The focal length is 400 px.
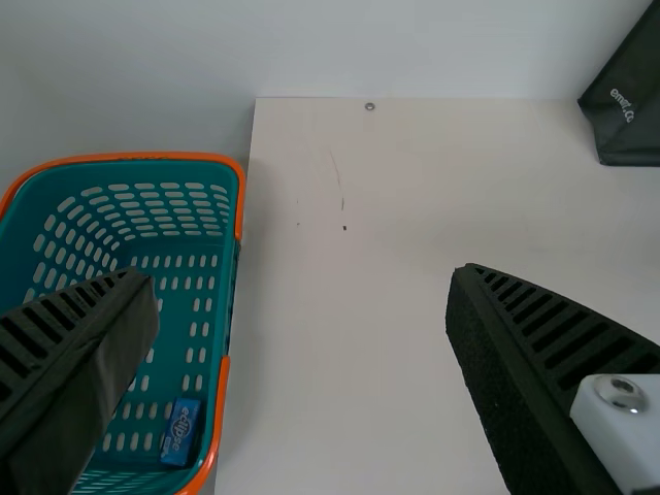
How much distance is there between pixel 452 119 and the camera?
58.6 cm

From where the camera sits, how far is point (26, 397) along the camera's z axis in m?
0.069

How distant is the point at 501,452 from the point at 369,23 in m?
0.528

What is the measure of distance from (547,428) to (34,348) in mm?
97

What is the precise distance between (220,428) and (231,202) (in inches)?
9.05

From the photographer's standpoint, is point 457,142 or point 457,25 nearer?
point 457,25

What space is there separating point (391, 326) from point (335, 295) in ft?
0.233

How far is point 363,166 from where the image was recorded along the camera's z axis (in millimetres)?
545

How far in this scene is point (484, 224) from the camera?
50.4cm

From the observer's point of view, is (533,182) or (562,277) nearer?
(562,277)

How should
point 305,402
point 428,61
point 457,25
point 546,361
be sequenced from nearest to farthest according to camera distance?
point 546,361, point 305,402, point 457,25, point 428,61

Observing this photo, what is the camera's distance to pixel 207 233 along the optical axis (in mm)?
623

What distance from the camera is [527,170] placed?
0.542 metres

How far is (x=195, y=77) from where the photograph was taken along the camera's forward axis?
22.55 inches

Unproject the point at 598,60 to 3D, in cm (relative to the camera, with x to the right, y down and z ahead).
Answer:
(37.1, -25.0, 55.0)

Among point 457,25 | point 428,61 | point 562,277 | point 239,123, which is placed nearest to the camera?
point 562,277

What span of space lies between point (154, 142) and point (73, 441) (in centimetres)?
69.4

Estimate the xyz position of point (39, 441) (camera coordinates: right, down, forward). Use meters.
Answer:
(-0.048, 0.033, 0.066)

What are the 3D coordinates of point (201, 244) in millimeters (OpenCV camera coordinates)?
(-206, 6, 643)

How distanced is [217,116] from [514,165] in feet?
1.478

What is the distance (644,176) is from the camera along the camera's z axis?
53.4cm

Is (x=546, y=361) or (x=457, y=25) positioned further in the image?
(x=457, y=25)

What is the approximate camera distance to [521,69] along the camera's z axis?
0.563 metres
